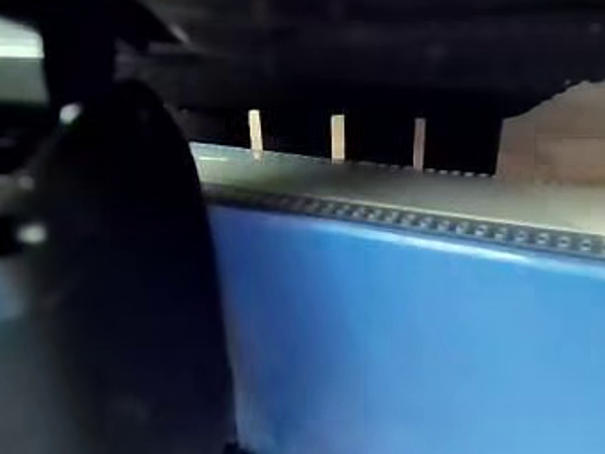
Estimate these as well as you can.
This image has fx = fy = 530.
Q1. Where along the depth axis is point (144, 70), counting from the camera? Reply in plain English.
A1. Point (144, 70) sits about 71 mm away.

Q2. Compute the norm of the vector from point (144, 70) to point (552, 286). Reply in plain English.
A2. Approximately 56 mm.

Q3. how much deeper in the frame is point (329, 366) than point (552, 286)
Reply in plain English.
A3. Close to 21 mm.

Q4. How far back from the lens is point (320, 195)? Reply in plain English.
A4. Somewhere near 69 mm.

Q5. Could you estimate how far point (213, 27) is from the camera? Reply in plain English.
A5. Depth: 60 mm.

